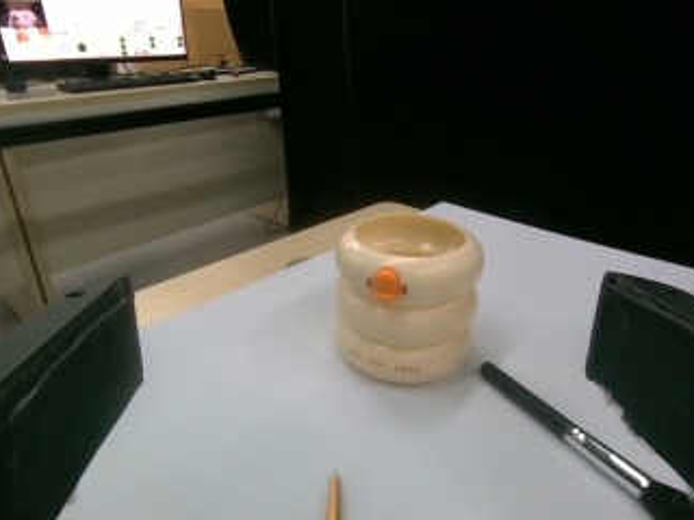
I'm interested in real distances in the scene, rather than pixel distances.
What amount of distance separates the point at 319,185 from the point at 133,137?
596mm

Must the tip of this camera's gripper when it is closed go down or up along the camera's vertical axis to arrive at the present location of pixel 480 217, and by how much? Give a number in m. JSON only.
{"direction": "up", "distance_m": 0.064}

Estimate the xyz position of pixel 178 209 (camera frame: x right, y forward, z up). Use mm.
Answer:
(-581, 1591, 176)

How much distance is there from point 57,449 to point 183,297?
16.92 inches

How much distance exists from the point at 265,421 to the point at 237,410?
0.073 ft

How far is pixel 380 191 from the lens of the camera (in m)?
1.53

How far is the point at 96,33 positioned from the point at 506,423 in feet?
5.61

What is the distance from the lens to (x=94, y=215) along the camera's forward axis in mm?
1388

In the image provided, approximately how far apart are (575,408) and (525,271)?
0.656 feet

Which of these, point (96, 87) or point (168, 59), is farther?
point (168, 59)

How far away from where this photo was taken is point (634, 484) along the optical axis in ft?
0.85

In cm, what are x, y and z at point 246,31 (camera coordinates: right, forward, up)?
(-44.5, 204.5, 100.9)

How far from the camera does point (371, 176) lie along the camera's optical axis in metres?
1.54

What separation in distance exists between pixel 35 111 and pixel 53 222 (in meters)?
0.41

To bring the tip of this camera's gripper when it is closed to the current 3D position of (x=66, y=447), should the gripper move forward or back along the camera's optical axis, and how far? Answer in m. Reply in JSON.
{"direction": "back", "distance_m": 0.048}

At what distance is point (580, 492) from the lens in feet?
0.86

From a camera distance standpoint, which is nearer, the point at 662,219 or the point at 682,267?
the point at 682,267

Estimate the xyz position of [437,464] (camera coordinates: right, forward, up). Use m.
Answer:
(0.052, 0.275, -0.119)

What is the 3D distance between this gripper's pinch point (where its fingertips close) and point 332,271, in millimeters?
376

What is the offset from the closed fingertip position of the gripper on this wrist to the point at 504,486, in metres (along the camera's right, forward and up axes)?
(0.084, 0.150, -0.118)

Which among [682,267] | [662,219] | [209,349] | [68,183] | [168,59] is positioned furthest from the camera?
[168,59]

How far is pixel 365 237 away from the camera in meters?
0.35

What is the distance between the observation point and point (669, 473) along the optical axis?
0.902 feet

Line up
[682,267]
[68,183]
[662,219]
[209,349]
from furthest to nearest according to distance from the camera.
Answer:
1. [68,183]
2. [662,219]
3. [682,267]
4. [209,349]

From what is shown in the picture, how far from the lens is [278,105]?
1.32m

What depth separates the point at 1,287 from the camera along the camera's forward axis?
123.9 cm

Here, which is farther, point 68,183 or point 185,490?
point 68,183
